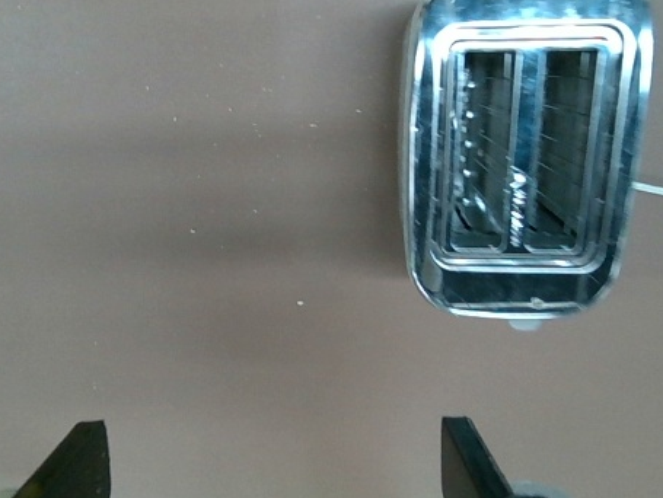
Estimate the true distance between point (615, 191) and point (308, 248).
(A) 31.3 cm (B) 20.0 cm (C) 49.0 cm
(A)
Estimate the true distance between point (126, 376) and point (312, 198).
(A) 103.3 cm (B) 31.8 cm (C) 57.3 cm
(B)
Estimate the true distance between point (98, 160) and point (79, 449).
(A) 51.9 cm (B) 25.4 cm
(A)
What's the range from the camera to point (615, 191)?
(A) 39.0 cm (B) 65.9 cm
(A)
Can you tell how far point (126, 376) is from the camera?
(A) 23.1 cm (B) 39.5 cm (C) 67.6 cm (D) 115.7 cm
(C)
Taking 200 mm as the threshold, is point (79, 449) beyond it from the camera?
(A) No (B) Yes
(A)
